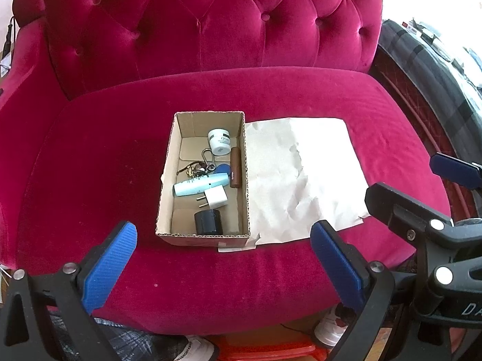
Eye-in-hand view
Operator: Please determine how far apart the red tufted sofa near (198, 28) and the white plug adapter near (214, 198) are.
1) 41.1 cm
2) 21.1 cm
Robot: 1)
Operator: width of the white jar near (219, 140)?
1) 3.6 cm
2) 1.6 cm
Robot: 1)
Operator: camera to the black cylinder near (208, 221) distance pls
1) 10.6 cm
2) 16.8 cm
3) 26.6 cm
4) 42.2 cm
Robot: 3)
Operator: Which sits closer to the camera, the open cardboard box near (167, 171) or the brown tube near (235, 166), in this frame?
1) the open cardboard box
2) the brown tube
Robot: 1)
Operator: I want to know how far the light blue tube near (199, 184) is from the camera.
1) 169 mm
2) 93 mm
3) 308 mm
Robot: 3)
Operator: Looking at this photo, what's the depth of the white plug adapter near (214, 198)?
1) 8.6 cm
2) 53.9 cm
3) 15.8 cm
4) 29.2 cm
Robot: 4)
